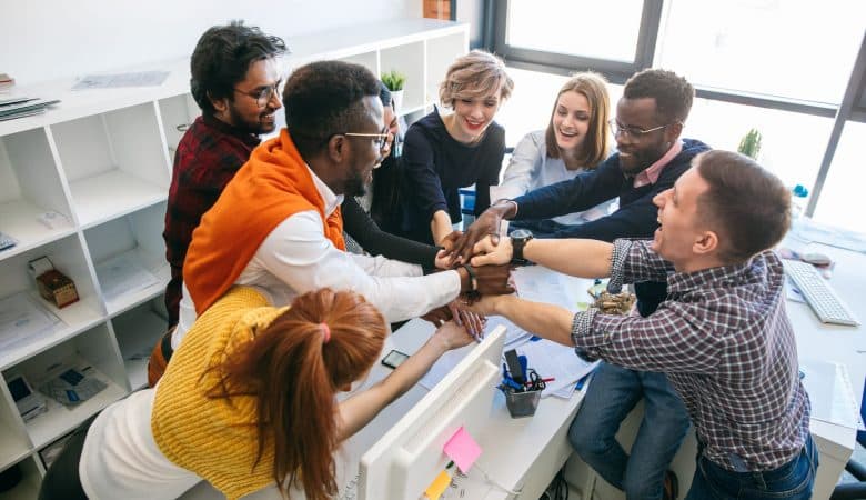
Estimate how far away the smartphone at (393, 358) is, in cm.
175.0
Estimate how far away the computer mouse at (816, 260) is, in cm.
246.7
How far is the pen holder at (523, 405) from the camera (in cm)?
155.5
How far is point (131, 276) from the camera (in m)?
2.374
